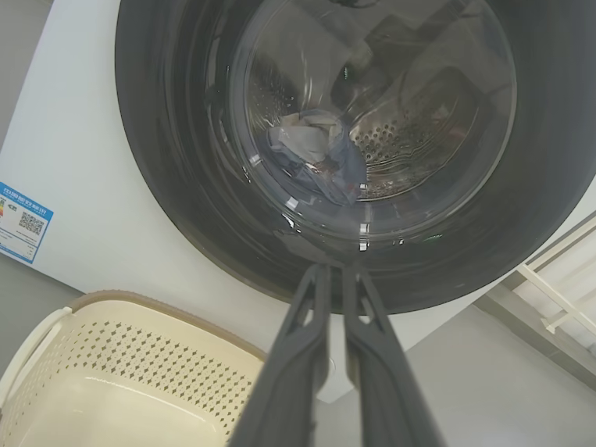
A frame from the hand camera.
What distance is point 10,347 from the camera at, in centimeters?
46.0 cm
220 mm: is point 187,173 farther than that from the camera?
Yes
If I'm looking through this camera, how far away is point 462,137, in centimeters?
38.7 cm
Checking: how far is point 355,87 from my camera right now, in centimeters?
40.3 cm
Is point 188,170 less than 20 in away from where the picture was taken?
Yes
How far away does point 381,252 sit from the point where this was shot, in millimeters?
440 mm
